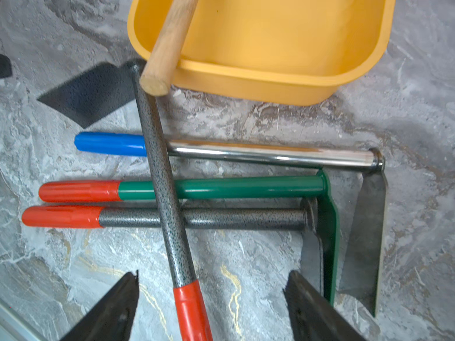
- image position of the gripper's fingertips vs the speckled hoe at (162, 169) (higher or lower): lower
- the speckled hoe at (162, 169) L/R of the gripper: left
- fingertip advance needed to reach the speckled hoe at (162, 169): 12.2 cm
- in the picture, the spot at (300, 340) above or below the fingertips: below
